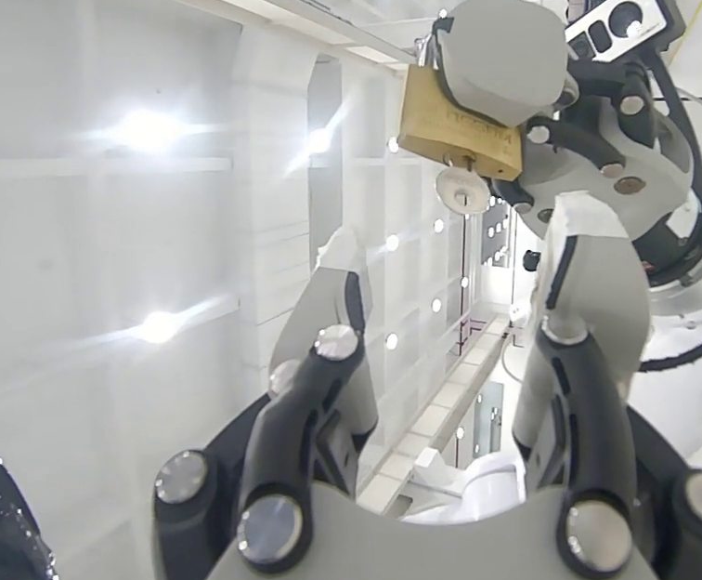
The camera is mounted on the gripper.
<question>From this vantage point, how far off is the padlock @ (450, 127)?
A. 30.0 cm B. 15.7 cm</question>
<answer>B. 15.7 cm</answer>
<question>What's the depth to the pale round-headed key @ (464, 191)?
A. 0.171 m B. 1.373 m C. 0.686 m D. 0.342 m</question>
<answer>A. 0.171 m</answer>
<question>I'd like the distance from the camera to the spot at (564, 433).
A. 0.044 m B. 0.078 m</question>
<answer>B. 0.078 m</answer>
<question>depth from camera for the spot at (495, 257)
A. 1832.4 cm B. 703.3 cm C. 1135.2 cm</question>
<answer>B. 703.3 cm</answer>
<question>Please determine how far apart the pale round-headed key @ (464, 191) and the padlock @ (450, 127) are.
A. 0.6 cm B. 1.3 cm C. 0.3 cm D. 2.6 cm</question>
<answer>D. 2.6 cm</answer>
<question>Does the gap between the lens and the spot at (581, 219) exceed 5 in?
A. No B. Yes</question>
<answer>A. No</answer>
